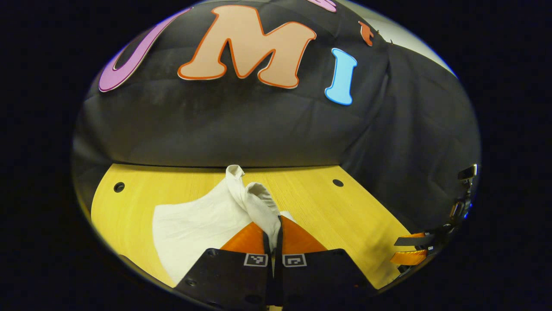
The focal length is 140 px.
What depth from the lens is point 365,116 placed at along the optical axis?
536mm

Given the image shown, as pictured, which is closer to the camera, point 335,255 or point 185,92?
point 335,255

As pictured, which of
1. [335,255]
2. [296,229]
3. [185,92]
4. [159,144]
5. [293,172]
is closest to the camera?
[335,255]

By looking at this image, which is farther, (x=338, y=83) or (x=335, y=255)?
(x=338, y=83)

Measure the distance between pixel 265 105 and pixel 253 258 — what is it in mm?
388

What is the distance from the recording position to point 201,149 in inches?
14.78

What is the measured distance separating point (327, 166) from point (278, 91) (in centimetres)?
46.8

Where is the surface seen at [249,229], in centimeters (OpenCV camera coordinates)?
(-2.5, 7.3, 10.8)

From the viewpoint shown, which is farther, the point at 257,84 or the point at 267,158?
the point at 267,158

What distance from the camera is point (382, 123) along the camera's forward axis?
1.858 ft

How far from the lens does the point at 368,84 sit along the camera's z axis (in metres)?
0.43

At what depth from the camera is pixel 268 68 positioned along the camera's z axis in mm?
296

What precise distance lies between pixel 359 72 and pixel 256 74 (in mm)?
419

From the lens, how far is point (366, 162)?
708 mm

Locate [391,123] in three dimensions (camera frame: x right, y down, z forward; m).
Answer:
(0.632, -0.217, 0.541)

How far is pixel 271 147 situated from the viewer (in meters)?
0.47

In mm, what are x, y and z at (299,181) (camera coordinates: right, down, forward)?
(84, 99, 500)

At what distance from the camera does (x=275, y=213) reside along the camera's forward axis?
150 mm

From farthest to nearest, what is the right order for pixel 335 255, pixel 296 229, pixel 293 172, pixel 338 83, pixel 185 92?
pixel 293 172
pixel 338 83
pixel 185 92
pixel 296 229
pixel 335 255

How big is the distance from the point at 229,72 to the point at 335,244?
22.10 inches

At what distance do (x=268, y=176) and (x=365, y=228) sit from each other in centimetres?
40.5

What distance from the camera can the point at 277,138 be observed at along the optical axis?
1.487ft

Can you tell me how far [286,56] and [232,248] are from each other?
1.481 feet
